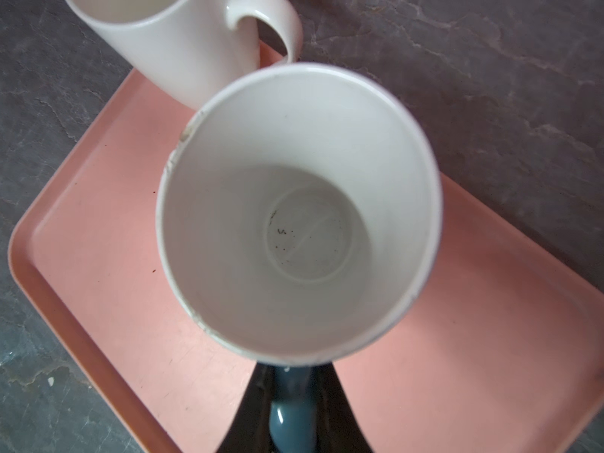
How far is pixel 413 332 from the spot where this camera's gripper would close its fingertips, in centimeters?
11.6

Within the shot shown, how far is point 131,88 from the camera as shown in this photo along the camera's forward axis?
20.9cm

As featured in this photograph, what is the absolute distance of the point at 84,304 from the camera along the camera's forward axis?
20.4 cm

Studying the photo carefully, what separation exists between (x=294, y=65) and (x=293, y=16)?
0.060 m

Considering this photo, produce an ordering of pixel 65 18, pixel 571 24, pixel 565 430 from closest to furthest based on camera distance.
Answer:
pixel 565 430 → pixel 571 24 → pixel 65 18

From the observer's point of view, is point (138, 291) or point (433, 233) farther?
point (138, 291)

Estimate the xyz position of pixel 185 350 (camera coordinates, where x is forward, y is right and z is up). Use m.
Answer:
(0.193, -0.090, -0.089)

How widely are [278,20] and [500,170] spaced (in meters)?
0.170

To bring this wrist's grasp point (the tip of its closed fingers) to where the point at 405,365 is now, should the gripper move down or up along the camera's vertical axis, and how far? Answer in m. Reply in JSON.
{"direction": "down", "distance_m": 0.039}

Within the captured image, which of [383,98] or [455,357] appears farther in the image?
[455,357]

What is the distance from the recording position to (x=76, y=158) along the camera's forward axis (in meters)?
0.208

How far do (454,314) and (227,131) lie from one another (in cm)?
17.7

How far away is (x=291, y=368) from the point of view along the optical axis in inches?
3.05

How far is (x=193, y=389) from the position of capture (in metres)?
0.191

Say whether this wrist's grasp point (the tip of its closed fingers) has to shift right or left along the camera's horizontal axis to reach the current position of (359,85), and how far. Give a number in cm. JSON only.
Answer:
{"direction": "right", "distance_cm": 2.2}

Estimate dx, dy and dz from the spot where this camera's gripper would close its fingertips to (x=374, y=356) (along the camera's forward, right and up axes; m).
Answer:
(0.083, 0.055, -0.035)

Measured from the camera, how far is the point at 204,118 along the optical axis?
3.00 inches

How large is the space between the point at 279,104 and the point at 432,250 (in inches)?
2.43

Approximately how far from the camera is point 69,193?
0.213 meters

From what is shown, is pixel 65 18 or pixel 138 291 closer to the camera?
pixel 138 291

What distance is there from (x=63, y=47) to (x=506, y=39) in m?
0.383

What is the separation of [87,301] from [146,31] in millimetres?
204

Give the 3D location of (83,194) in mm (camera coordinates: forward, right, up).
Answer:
(212, -192, 26)

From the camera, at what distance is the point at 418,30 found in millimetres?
195

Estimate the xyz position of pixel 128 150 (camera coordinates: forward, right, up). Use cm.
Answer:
(21.0, -15.1, 6.2)

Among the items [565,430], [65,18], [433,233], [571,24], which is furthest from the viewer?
[65,18]

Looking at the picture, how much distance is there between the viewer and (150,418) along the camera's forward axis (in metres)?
0.192
